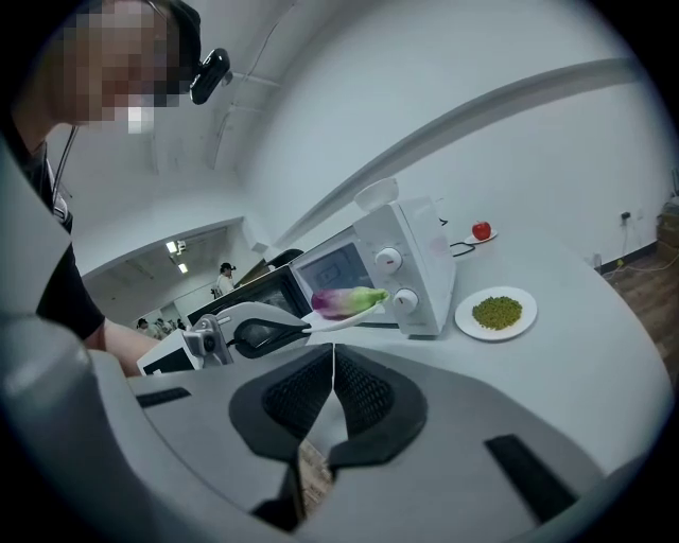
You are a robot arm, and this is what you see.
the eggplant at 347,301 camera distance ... 183 mm
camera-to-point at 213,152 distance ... 1866 mm
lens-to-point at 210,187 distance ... 2086 mm
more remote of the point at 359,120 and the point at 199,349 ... the point at 359,120
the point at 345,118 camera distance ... 1061 mm
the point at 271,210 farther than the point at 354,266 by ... 1768 mm
